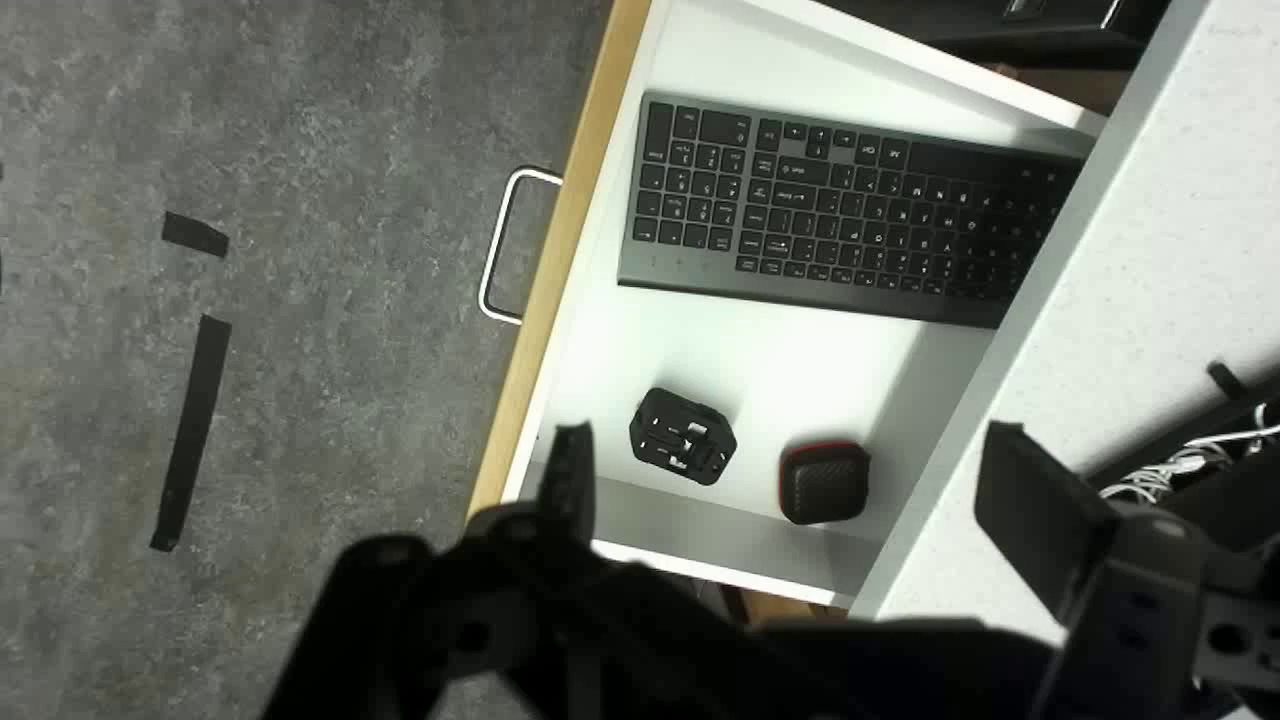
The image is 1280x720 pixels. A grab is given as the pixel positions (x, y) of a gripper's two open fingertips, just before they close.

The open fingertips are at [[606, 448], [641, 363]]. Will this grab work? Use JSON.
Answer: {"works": false, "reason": "slips"}

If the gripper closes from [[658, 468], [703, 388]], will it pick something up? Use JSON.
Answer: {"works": true}

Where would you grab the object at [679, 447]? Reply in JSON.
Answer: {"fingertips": [[621, 432], [738, 431]]}

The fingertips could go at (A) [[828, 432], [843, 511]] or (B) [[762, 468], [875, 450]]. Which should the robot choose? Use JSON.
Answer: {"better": "B", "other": "blocked"}

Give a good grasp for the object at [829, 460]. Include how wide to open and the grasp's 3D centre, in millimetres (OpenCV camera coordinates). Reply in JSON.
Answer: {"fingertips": [[763, 475], [874, 461]], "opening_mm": 83, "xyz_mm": [129, 78, 542]}

